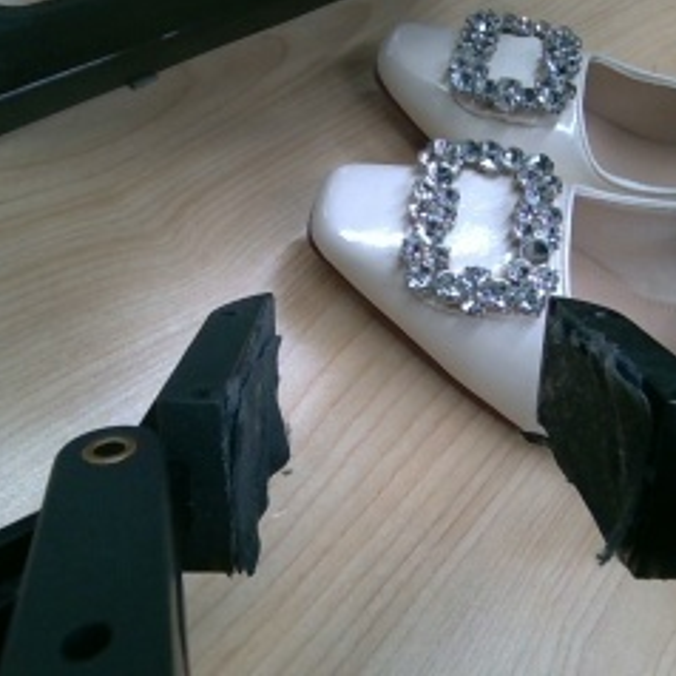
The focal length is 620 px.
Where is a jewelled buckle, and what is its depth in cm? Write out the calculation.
Location: (492, 95)
Endpoints: (453, 54), (573, 78)
Size in the image = sqrt((573 - 453)^2 + (78 - 54)^2) = 122 px
Real size: about 4.0 cm
Distance = focal length * real size / size in the image = 620 * 4.0 / 122 = 20.3 cm
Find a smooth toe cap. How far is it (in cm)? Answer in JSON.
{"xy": [484, 350], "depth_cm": 16.4}
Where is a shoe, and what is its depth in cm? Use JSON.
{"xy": [626, 126], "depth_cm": 25.4}
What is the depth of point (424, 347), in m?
0.177
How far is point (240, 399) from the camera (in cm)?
8.2
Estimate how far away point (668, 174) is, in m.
0.252
